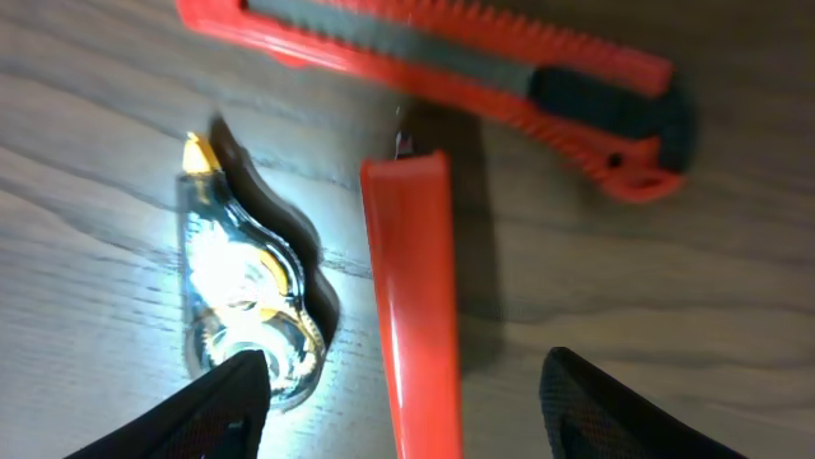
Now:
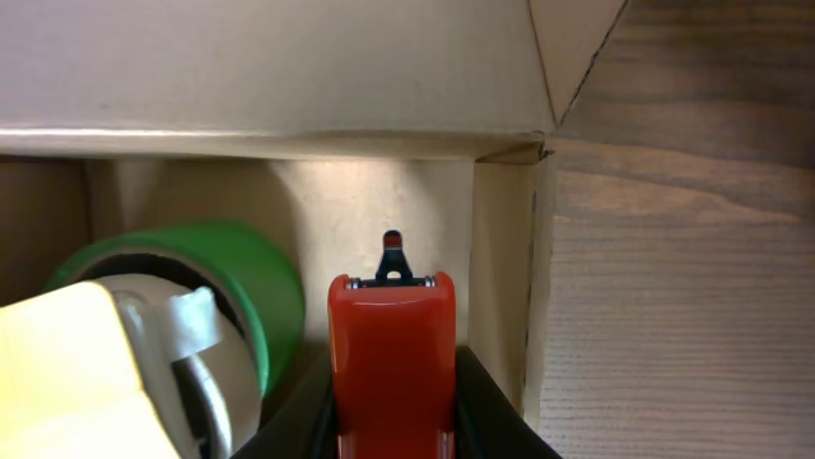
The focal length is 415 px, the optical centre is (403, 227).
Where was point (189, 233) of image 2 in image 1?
out of view
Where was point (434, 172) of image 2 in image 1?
out of view
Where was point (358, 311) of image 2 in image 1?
moved
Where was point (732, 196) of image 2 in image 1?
[74, 216]
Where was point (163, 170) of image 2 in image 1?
out of view
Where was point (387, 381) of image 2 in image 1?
moved
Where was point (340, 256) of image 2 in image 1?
out of view
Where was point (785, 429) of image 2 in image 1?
out of view
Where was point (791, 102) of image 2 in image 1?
[140, 112]
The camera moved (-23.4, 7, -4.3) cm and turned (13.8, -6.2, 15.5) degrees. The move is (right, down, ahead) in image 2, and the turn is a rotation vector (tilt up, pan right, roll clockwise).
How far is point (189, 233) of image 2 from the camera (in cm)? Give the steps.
Same point in image 1: out of view, so can't triangulate
Estimated depth ≈ 15.3 cm
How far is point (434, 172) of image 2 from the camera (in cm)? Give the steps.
Same point in image 1: out of view, so can't triangulate
Estimated depth ≈ 18.6 cm
